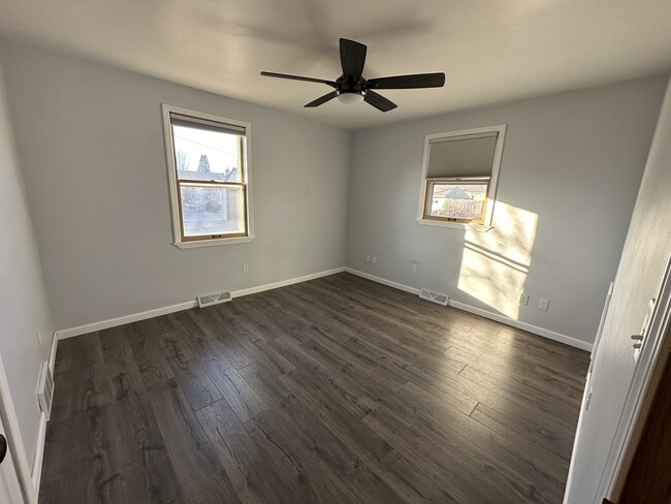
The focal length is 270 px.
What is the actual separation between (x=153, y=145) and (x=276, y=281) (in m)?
2.29

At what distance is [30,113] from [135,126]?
698 millimetres

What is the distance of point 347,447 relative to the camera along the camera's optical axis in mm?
1581

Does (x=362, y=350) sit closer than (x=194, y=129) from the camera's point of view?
Yes

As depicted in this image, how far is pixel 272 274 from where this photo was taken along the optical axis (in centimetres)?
409

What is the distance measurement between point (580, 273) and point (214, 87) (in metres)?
4.25

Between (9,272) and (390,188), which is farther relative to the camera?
(390,188)

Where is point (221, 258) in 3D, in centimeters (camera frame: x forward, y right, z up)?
(351, -148, -9)

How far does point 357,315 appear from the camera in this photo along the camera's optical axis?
3311mm

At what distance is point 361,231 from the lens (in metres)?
4.75

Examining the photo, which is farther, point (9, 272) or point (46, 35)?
point (46, 35)

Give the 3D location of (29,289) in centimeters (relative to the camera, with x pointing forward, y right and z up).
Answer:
(185, -210, -26)

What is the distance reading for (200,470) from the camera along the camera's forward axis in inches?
56.1

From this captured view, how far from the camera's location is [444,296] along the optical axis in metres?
3.75

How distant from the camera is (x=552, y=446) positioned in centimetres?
164

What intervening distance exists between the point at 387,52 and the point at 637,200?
7.55ft

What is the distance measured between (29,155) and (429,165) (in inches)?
162

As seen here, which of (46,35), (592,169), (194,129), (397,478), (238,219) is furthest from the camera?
(238,219)

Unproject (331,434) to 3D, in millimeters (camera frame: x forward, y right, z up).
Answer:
(1663, -22, -1123)

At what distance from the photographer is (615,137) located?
2.41m

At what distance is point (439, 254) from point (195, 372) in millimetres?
3171

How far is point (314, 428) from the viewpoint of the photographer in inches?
67.1

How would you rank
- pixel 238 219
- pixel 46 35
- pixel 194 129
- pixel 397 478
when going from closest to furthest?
pixel 397 478 < pixel 46 35 < pixel 194 129 < pixel 238 219
